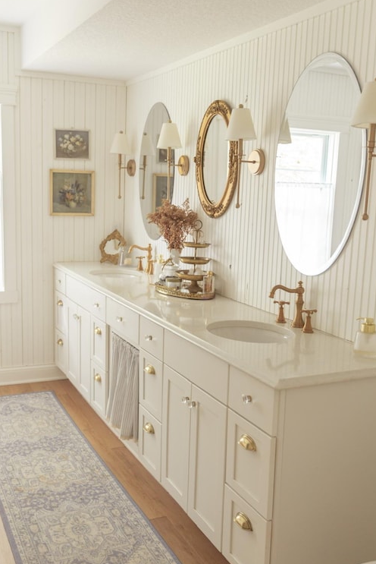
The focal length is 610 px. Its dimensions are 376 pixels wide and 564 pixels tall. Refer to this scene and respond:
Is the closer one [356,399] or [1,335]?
[356,399]

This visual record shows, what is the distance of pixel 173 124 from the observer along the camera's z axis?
11.9 feet

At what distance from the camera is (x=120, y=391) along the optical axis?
326 cm

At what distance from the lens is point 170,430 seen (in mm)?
2701

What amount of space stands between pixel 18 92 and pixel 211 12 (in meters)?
2.09

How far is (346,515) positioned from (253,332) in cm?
89

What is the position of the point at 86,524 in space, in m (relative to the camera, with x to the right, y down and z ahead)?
(-0.45, 1.07, 2.67)

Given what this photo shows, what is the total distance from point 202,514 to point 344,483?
64cm

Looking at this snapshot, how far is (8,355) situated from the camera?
14.9 feet

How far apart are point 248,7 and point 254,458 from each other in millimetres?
1821

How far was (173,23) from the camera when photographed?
2878mm

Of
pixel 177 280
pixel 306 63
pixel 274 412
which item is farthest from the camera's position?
pixel 177 280

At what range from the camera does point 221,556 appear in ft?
8.15

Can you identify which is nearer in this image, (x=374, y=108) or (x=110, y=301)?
(x=374, y=108)

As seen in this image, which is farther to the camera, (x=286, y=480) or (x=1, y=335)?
(x=1, y=335)

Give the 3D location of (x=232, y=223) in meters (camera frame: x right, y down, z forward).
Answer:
(0.23, -0.31, 3.23)

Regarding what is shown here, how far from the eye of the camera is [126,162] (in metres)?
4.60

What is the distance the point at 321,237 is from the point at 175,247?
1.19m

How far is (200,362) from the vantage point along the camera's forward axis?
238 centimetres

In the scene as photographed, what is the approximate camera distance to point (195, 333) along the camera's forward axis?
2.43m

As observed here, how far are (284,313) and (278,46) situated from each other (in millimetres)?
1202

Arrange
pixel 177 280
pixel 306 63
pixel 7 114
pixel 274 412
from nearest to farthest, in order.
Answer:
pixel 274 412
pixel 306 63
pixel 177 280
pixel 7 114

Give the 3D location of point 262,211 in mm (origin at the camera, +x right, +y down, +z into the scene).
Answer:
(359, -339, 2958)
